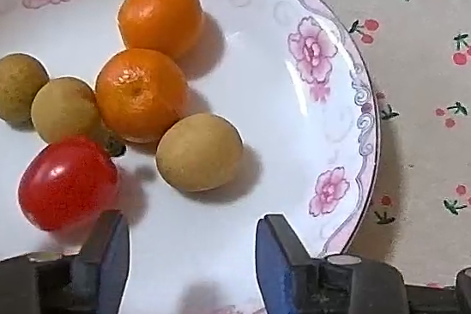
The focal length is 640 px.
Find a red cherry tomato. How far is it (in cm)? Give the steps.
Position in the image: (66, 186)
Edges: (25, 214), (107, 156)
Apparent size = sqrt((107 - 25)^2 + (214 - 156)^2) = 100 px
Actual size ≈ 3.5 cm
Depth = focal length * actual size / apparent size = 640 * 3.5 / 100 = 22.4 cm
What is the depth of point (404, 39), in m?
0.27
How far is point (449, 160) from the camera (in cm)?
23.5
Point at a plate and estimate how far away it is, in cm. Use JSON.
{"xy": [276, 66], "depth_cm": 25.2}
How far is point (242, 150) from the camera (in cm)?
22.0
